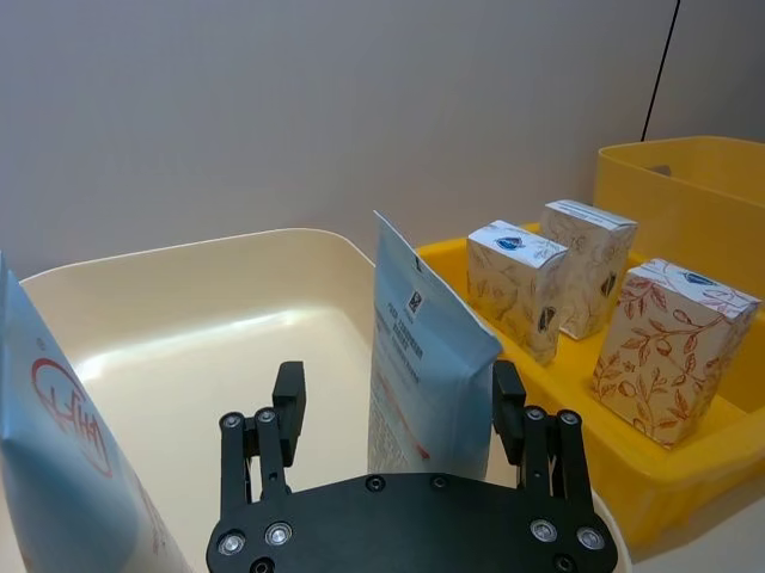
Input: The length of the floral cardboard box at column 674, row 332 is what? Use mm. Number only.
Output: 103
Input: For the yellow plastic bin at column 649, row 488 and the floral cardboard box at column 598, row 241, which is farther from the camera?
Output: floral cardboard box
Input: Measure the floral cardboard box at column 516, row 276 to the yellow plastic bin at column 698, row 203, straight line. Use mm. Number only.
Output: 201
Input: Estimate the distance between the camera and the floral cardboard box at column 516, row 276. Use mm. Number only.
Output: 306
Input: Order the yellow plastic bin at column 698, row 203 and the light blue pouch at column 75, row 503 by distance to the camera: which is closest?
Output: light blue pouch
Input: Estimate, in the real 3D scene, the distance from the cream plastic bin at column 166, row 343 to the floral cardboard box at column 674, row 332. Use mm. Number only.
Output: 359
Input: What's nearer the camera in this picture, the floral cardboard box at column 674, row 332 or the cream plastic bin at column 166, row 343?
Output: floral cardboard box
